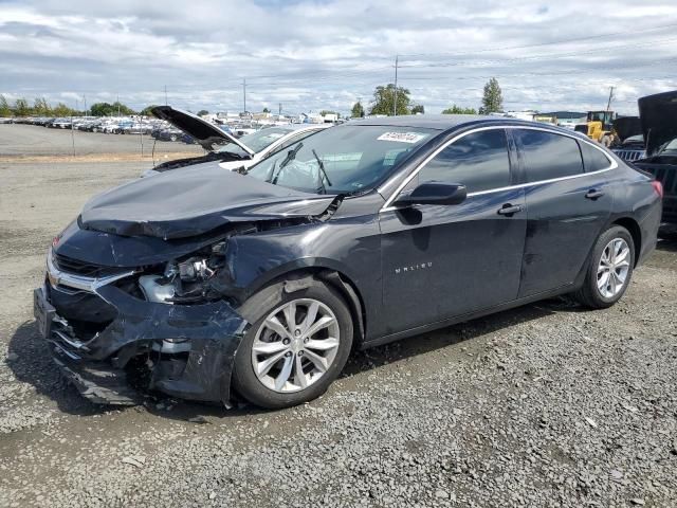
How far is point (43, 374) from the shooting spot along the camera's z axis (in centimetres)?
367

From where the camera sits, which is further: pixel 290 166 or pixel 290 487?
pixel 290 166

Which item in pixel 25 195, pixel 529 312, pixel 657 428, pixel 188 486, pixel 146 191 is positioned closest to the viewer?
pixel 188 486

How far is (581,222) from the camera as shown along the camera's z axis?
15.0ft

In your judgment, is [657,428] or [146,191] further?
[146,191]

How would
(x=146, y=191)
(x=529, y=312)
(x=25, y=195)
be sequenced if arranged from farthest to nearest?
1. (x=25, y=195)
2. (x=529, y=312)
3. (x=146, y=191)

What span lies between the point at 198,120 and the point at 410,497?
4501 mm

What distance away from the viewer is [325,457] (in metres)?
2.89

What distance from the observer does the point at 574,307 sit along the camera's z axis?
5156 mm

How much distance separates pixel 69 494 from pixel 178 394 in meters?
0.68

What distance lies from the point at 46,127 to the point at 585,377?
8384 cm

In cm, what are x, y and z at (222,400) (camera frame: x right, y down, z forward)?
(-62, 78, 310)

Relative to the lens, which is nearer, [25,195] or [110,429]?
[110,429]

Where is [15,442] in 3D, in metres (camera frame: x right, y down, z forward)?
(-1.64, 0.96, 2.94)

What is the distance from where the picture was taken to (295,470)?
2779mm

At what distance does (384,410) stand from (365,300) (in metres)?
0.65

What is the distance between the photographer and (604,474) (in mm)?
2789

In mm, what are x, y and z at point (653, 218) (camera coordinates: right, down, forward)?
(2861, -322, 5285)

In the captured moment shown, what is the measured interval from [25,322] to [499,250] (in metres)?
3.63

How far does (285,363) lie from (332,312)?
1.29 ft

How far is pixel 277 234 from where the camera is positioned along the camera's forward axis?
3.20 m

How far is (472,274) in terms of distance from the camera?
3.95m

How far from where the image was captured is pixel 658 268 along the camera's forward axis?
659cm
